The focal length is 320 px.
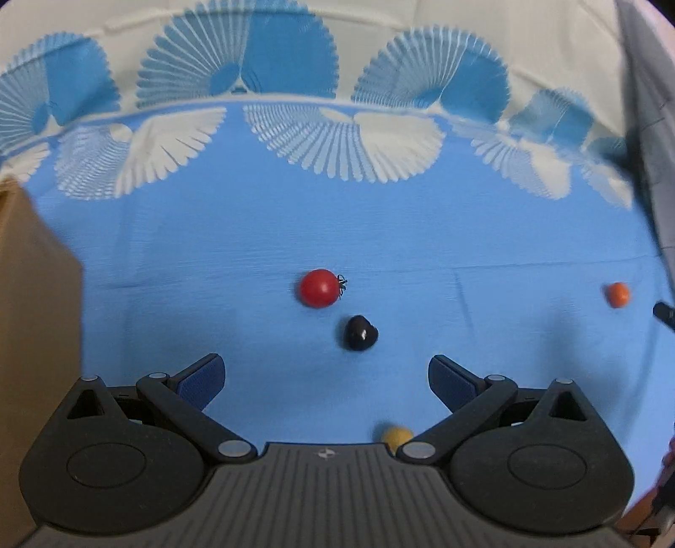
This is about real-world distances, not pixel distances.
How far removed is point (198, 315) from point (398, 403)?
0.174 metres

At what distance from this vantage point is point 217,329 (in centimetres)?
23.7

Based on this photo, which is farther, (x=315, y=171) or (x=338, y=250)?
(x=315, y=171)

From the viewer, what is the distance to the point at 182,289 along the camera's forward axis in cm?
24.8

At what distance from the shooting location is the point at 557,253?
337 mm

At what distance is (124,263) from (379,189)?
10.77 inches

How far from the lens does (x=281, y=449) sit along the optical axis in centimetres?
6.0

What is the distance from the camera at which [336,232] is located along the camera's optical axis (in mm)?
295

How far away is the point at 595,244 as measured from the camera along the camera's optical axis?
0.366 m

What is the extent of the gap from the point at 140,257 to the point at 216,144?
0.161m

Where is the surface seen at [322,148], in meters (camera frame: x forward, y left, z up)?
(0.346, 0.008, 0.157)

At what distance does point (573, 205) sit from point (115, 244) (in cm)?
64.1

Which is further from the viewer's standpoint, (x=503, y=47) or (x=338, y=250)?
(x=503, y=47)

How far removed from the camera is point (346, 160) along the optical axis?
0.342 meters

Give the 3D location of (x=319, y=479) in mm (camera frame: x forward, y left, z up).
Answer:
(51, 2, -38)

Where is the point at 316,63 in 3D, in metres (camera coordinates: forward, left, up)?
(0.344, 0.018, 0.290)

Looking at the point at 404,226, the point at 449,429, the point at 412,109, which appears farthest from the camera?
the point at 412,109

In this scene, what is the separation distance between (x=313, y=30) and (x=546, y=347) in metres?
0.465

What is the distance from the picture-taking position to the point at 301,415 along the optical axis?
0.708 ft

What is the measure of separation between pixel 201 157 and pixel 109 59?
21.0 cm

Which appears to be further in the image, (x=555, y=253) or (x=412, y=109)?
(x=412, y=109)

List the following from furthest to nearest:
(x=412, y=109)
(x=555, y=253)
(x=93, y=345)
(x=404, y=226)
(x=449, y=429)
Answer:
(x=412, y=109) → (x=555, y=253) → (x=404, y=226) → (x=93, y=345) → (x=449, y=429)

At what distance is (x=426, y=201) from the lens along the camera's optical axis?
33.3 cm
